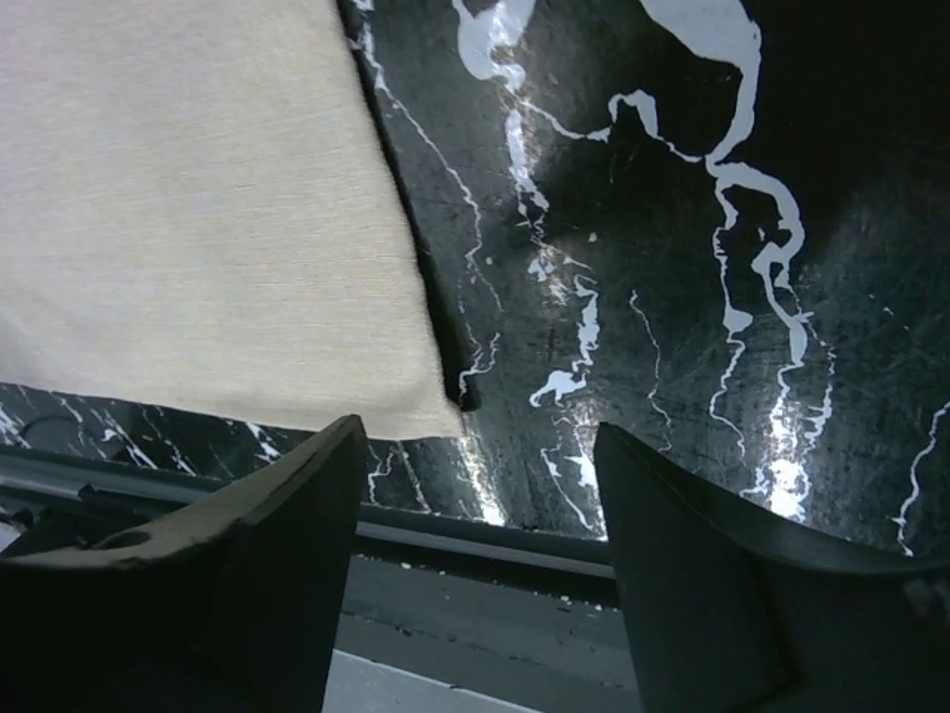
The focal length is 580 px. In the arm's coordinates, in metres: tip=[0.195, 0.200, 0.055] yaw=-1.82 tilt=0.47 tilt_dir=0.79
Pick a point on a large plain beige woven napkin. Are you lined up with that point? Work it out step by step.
Large plain beige woven napkin: at (210, 259)
Where the gripper would land: (533, 345)
Offset right in the picture ≈ -0.126 m
Offset up in the picture ≈ 0.008 m
Picture right, in the arm's axes = (cos(yaw), sin(yaw)) = (cos(-1.82), sin(-1.82)) = (-0.247, -0.969)
Picture up, in the arm's axes = (-sin(yaw), cos(yaw)) = (0.969, -0.247)
Move = offset right * picture right + offset up * picture up = -0.126 * (-0.247, -0.969) + 0.008 * (0.969, -0.247) = (0.039, 0.120) m
New position = tip + move = (0.195, 0.200) + (0.039, 0.120) = (0.234, 0.320) m
Distance to move = sqrt(0.039^2 + 0.120^2) = 0.126 m
Lined up (within 0.02 m)? 0.126 >= 0.02, so no
